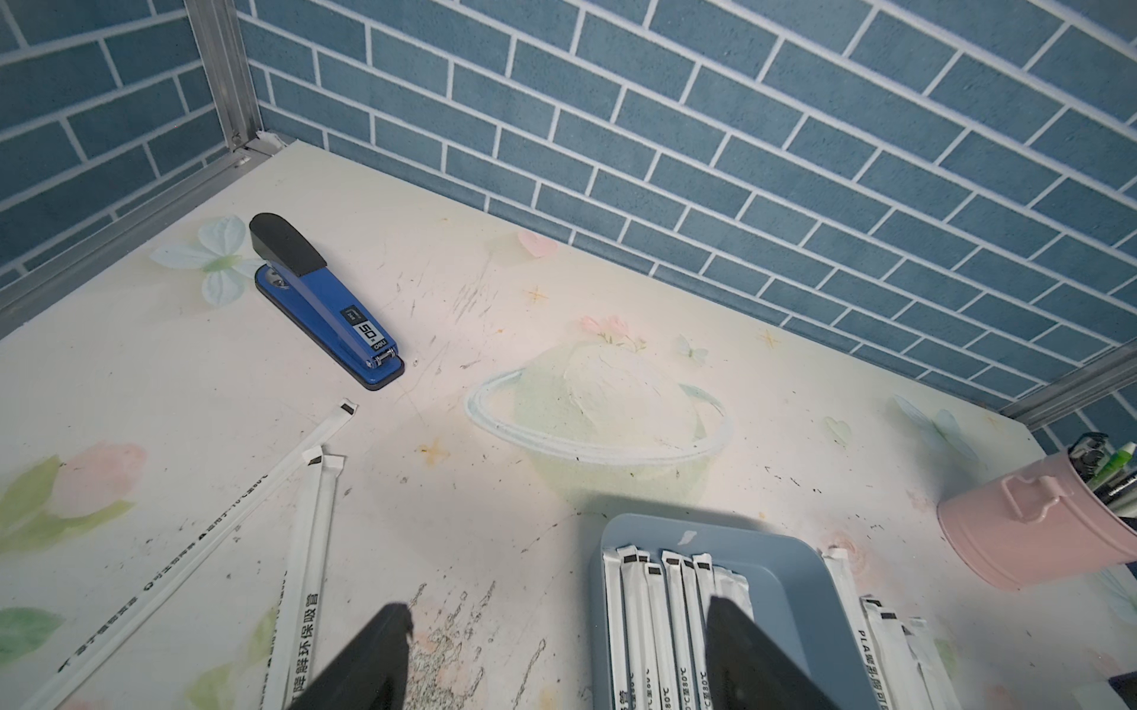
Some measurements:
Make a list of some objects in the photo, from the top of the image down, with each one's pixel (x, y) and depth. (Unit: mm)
- blue stapler: [295, 277], 305 mm
- blue-gray plastic tray: [795, 599], 312 mm

